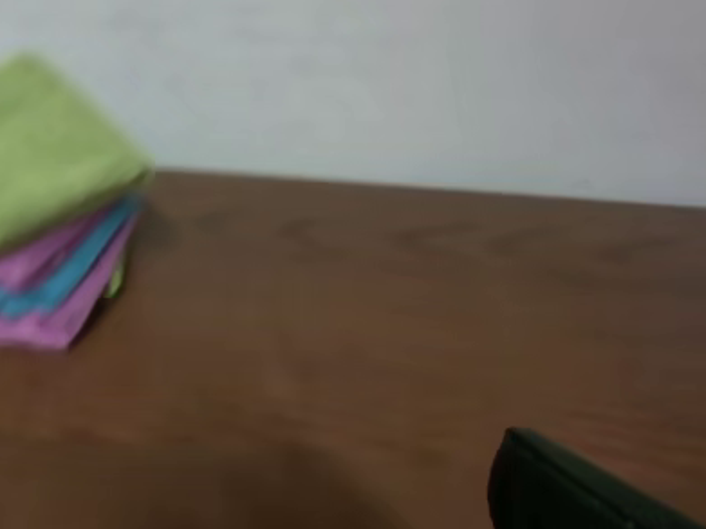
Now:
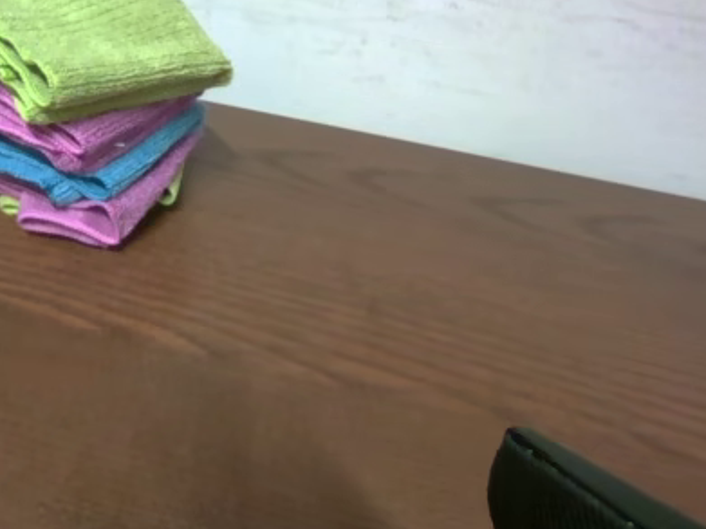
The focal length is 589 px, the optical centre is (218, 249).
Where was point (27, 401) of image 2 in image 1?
[2, 518]
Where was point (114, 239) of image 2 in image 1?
[63, 343]
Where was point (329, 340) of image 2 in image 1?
[267, 409]
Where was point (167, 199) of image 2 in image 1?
[108, 292]
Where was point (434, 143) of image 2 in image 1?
[360, 177]
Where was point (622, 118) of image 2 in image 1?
[524, 136]
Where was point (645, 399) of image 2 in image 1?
[548, 422]
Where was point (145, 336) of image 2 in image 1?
[102, 434]
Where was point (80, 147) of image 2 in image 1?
[22, 267]
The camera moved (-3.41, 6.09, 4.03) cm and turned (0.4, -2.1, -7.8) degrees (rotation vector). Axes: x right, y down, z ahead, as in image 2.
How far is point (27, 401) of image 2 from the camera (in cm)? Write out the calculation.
Same point in image 1: (2, 518)
Lens distortion: small
Corrected for the turn = (2, 518) rotated by (-0.4, 2.1, 7.8) degrees = (-9, 489)
Shift in y = 489 - 401 = 88 px
Pixels from centre = 489 - 249 = 240 px
Depth = (focal length × move down - pixels from centre × move ahead) / shift = (589 × 6.09 - 240 × 4.03) / 88 = (3587.01 - 967.2) / 88 = 2619.81 / 88 = 29.8 cm
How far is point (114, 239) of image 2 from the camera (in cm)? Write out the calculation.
Same point in image 1: (63, 343)
Lens distortion: small
Corrected for the turn = (63, 343) rotated by (-0.4, 2.1, 7.8) degrees = (74, 326)
Shift in y = 326 - 239 = 87 px
Pixels from centre = 326 - 249 = 77 px
Depth = (focal length × move down - pixels from centre × move ahead) / shift = (589 × 6.09 - 77 × 4.03) / 87 = (3587.01 - 310.31) / 87 = 3276.7 / 87 = 37.7 cm
